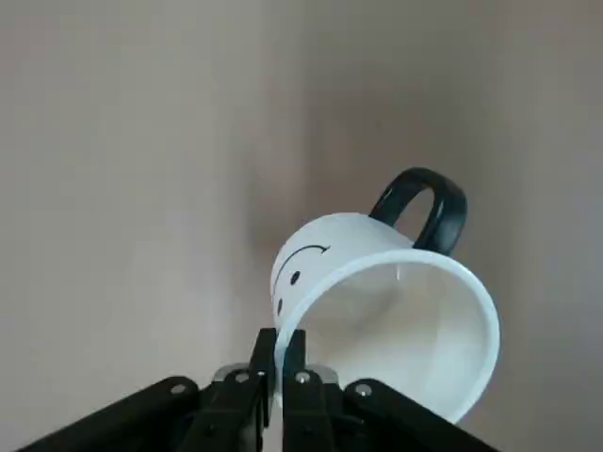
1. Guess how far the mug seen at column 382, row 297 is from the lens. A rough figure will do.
21 cm
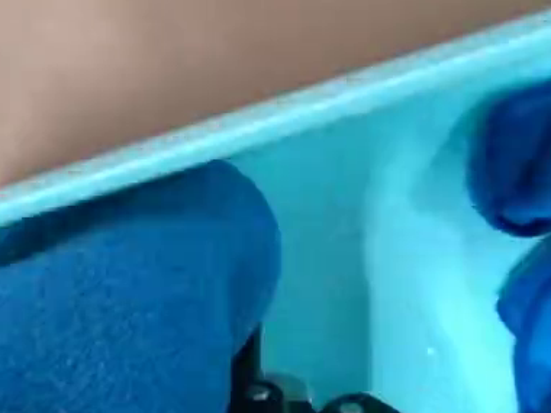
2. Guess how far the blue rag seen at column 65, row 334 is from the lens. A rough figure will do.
9 cm
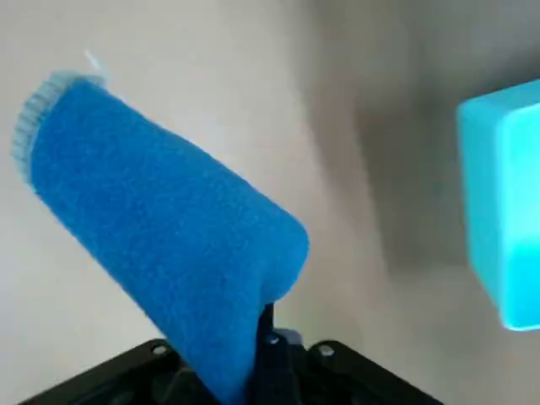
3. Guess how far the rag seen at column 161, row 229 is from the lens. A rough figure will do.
12 cm
